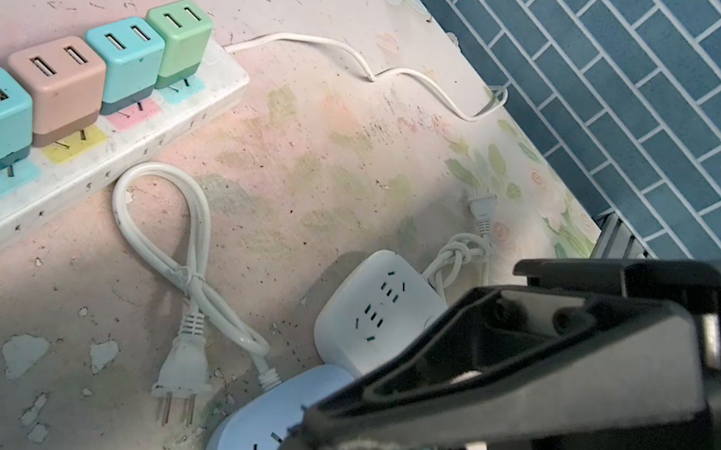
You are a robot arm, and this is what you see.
- How far off is the lilac hub at column 246, row 449 from the spot at column 247, row 132, in m? No need to be exact.
= 0.23
- is the lilac hub at column 246, row 449 closer than 0.1 metres to the camera
= No.
- Tell me which of the spot at column 80, row 389 and the spot at column 572, row 142 is more distant from the lens.
= spot at column 572, row 142
- What's the camera depth reading for the spot at column 522, row 298, in m? No need to be exact.
= 0.13
- The spot at column 522, row 298 to the spot at column 537, row 6, how far, in m? No need to be exact.
= 0.66
